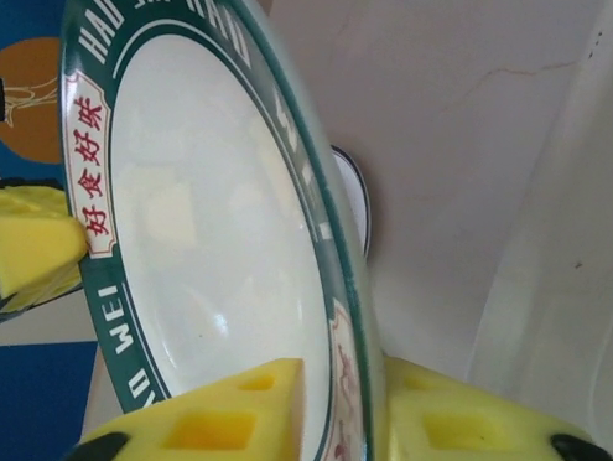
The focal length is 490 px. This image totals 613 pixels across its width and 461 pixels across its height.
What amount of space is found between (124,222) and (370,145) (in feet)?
1.017

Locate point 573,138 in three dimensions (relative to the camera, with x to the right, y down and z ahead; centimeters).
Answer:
(7.1, -2.4, 12.4)

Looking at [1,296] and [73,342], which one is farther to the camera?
[73,342]

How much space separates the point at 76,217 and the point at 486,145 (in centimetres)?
28.0

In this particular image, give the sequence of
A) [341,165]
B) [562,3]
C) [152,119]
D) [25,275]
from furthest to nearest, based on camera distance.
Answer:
[341,165] → [562,3] → [25,275] → [152,119]

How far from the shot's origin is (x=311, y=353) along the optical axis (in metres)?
0.126

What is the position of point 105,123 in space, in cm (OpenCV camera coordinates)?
(-7.3, -3.9, 17.8)

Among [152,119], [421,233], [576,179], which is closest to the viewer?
[576,179]

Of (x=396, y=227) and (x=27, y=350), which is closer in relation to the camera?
(x=396, y=227)

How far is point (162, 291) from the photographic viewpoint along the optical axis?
19.1 cm

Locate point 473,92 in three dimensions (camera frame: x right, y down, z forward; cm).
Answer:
(13.1, -10.8, 36.8)

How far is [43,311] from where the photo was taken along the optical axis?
2.341 ft

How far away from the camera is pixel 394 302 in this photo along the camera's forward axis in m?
0.423

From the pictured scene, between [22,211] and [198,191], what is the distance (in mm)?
103

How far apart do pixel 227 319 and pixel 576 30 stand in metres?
0.293

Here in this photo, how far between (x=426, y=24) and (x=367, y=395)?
411mm

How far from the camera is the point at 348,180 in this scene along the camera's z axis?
0.471m

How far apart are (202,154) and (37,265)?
3.98 inches

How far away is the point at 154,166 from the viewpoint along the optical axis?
17.1 centimetres

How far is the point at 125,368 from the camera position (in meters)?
0.204

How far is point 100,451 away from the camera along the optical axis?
6.3 cm

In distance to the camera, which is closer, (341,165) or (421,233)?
(421,233)

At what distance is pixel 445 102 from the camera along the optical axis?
392 millimetres
